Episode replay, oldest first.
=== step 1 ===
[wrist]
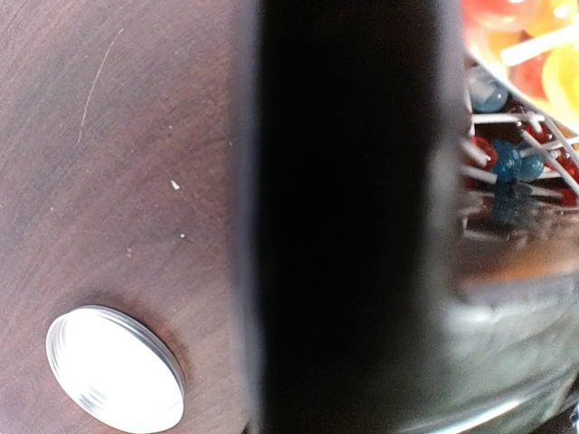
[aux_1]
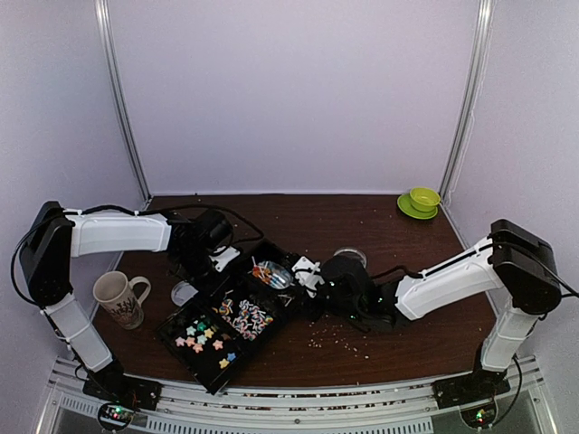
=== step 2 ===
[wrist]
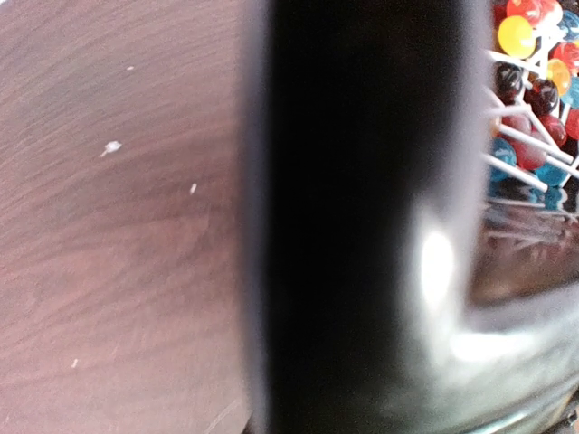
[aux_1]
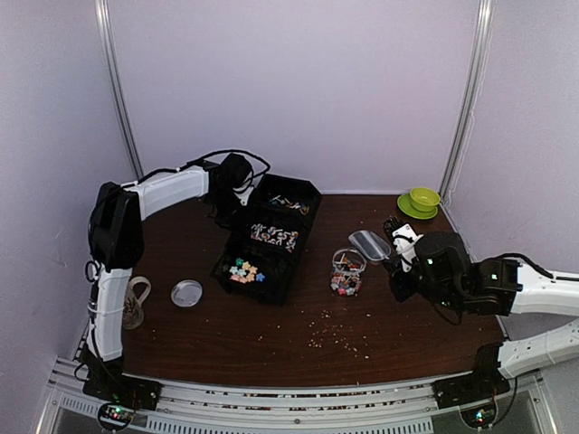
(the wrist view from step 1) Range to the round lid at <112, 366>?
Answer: That's 5.5 inches.
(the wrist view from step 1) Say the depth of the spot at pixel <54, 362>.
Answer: The spot at pixel <54, 362> sits about 5.0 inches away.
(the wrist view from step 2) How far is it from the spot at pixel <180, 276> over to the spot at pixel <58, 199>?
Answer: Around 3.6 inches, point to point.
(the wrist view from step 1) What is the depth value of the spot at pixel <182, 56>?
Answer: It's roughly 4.2 inches from the lens.
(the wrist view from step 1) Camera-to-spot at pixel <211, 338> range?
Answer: Its depth is about 5.4 inches.
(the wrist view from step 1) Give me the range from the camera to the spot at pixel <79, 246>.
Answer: I'd say 4.8 inches.
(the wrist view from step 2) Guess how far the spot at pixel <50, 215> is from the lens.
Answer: Its depth is about 5.7 inches.
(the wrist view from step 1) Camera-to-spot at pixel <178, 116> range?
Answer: It's about 4.4 inches away.
